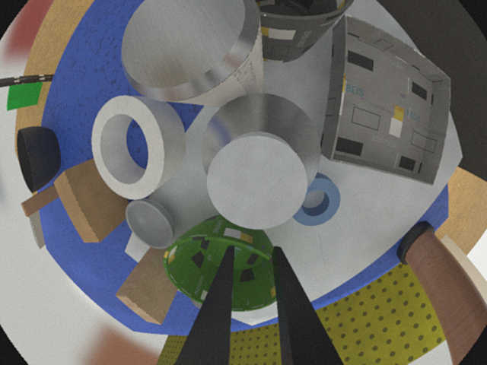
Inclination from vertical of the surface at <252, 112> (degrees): 35
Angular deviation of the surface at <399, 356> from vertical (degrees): 0
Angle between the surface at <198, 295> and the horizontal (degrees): 81
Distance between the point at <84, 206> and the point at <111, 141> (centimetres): 9
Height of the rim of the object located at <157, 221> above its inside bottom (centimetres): 2
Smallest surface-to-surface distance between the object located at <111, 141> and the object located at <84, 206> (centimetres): 3
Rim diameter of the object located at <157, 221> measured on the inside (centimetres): 7
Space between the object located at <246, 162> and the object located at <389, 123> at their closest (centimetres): 3
